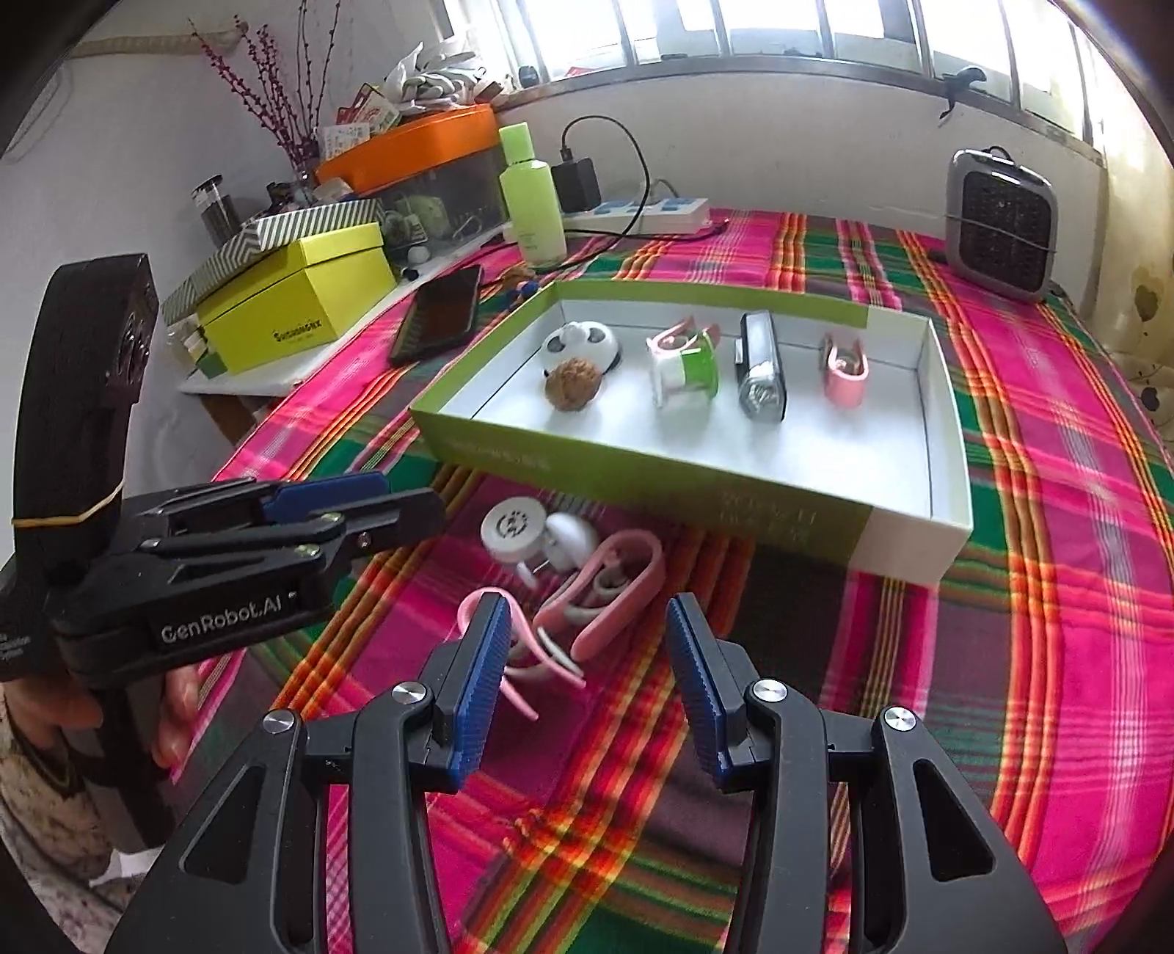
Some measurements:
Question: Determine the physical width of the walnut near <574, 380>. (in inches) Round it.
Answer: ~1 inch.

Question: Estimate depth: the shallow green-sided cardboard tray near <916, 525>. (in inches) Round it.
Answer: ~4 inches.

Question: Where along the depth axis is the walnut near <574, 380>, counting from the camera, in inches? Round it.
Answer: ~9 inches.

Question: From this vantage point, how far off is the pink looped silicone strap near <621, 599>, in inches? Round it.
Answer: ~5 inches.

